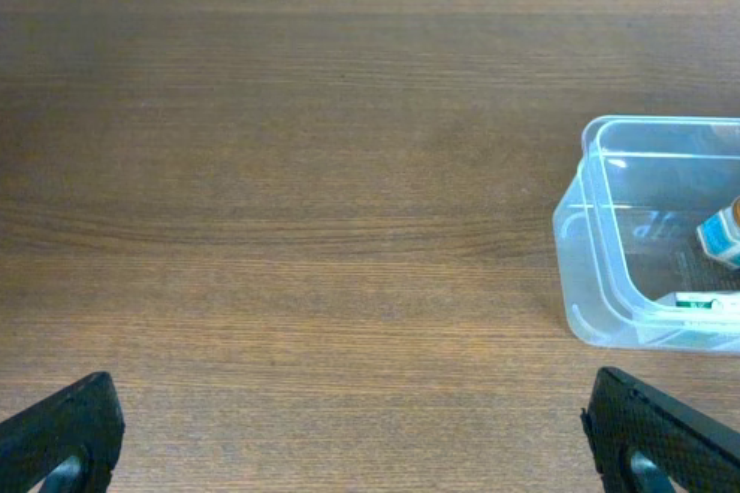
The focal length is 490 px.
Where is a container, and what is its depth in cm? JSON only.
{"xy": [667, 169], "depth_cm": 32.9}
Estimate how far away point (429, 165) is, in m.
0.409
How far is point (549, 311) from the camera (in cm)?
34.9
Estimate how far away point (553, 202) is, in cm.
39.1
